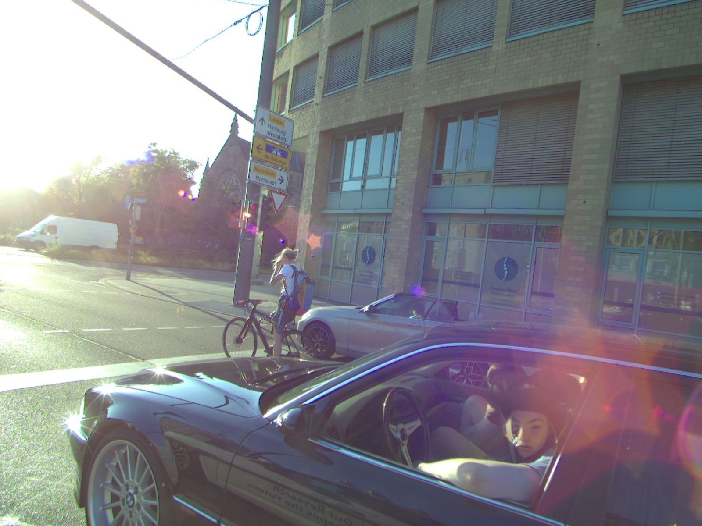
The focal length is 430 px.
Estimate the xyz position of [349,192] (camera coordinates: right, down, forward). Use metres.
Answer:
(-0.06, -2.77, 17.80)

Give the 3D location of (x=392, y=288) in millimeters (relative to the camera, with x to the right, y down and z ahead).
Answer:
(1414, 835, 14681)

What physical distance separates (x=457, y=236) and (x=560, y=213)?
138 inches

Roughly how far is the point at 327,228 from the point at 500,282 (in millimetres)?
8321

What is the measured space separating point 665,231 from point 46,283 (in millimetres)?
17848

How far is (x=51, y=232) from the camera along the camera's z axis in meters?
32.5

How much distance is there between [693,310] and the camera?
1026 cm

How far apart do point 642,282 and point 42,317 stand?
43.6ft

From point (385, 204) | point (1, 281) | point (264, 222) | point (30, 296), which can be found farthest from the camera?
point (264, 222)

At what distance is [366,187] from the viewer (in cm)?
1728

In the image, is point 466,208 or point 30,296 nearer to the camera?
point 30,296

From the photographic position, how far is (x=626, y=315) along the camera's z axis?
1106 centimetres

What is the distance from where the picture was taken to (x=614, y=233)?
12.4m

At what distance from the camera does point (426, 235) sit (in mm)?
14929

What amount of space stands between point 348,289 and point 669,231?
10.4 m

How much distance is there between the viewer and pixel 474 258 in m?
13.6

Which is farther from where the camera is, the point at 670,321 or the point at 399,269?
the point at 399,269

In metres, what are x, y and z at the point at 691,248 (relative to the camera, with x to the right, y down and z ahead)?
(9.86, -0.40, 12.71)

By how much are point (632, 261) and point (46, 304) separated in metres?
14.0

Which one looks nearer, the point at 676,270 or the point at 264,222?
the point at 676,270

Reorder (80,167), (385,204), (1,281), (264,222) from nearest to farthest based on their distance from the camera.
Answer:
1. (1,281)
2. (385,204)
3. (264,222)
4. (80,167)

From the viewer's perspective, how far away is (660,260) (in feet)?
35.2

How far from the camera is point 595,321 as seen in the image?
11305 mm
